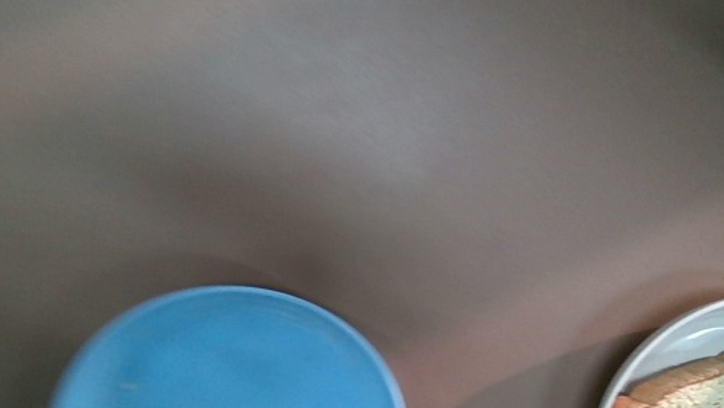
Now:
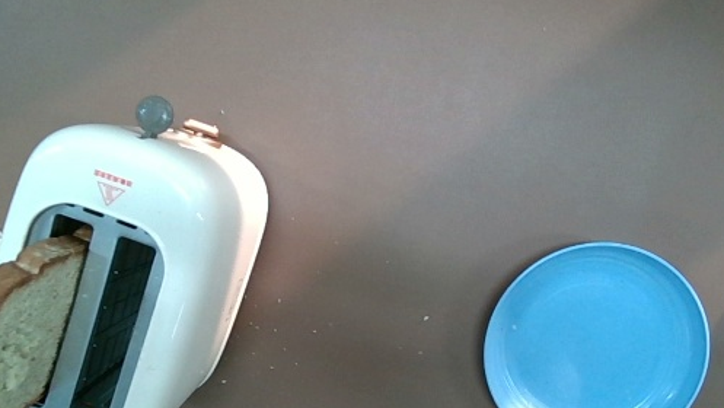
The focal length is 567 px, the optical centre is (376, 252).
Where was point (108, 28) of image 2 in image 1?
out of view
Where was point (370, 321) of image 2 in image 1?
out of view
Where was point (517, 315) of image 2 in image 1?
[136, 369]
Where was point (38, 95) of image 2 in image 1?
out of view
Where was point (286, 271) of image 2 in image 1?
out of view
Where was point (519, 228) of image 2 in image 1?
[162, 236]
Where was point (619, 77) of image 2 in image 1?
[359, 40]
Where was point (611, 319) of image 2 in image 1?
[280, 400]
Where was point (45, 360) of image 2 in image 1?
out of view
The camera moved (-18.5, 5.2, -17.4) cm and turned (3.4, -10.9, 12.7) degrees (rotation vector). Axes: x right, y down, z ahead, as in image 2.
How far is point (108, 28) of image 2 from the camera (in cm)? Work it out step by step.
In image 1: out of view, so can't triangulate
Depth by eye ≈ 48.7 cm
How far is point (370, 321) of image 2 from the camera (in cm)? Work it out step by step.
In image 1: out of view, so can't triangulate
Depth by eye ≈ 52.5 cm
